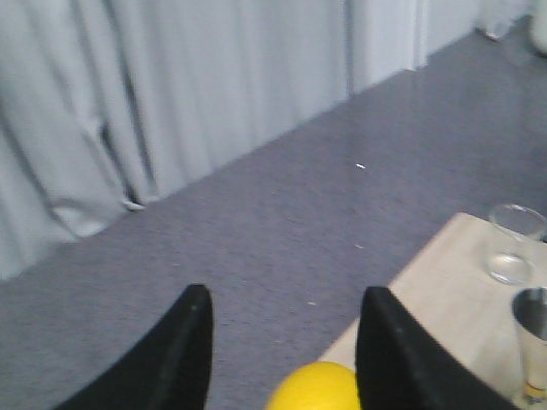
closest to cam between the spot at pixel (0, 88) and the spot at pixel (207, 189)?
The spot at pixel (0, 88) is in front.
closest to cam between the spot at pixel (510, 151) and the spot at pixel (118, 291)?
The spot at pixel (118, 291) is in front.
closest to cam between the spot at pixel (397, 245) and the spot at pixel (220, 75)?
The spot at pixel (397, 245) is in front.
